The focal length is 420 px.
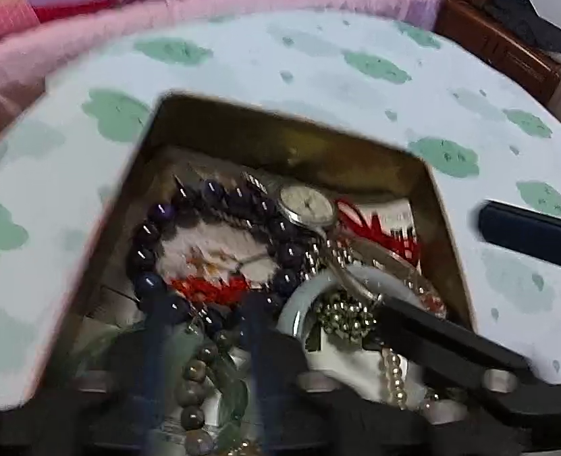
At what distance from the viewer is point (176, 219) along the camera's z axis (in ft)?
0.632

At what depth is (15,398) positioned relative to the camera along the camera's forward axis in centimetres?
12.3

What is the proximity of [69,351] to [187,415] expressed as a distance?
4.8 centimetres

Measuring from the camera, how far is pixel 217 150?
8.77 inches

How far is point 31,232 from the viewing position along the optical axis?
167mm

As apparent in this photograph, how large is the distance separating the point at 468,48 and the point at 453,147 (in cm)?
127.7

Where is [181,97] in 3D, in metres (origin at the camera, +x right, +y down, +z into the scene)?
(-0.048, -0.065, 0.197)

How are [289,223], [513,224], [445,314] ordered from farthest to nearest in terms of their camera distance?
[289,223] > [445,314] > [513,224]

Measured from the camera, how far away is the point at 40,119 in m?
0.214

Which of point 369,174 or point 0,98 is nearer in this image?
point 369,174

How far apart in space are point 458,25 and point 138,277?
1527mm

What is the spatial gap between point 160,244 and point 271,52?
0.727ft

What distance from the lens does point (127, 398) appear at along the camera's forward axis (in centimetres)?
7.5

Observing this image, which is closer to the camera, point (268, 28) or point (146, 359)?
point (146, 359)

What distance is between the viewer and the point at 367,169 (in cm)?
22.6

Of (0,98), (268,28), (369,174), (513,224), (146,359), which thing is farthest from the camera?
(0,98)

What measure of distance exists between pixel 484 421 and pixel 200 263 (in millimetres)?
137

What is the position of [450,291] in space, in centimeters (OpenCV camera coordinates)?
(7.5, 2.8, 17.1)

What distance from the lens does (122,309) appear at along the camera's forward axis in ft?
0.512

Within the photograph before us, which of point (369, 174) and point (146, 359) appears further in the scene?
point (369, 174)

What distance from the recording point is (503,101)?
0.391 m

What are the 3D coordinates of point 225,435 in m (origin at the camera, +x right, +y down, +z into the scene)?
(-0.015, 0.069, 0.124)

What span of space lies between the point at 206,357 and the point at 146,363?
51 millimetres
